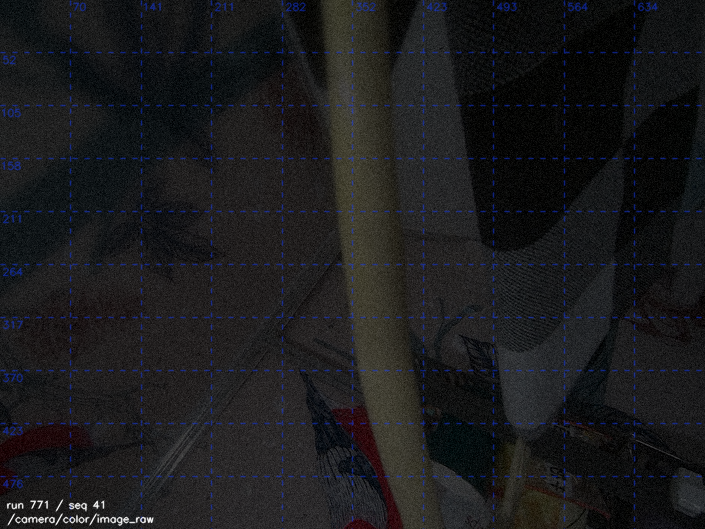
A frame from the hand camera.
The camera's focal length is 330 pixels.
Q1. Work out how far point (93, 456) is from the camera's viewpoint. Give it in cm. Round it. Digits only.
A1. 57

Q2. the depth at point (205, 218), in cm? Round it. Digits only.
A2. 66

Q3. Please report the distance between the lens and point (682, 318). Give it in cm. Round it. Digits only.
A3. 55

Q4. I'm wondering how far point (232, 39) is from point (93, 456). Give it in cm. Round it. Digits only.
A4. 77

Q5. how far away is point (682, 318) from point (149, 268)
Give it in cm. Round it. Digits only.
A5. 92

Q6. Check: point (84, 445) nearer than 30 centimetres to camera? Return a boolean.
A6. false

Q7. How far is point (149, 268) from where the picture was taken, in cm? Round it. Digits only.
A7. 59

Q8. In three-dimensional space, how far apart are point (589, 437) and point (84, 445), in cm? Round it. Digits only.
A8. 75

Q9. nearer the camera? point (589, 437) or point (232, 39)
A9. point (589, 437)

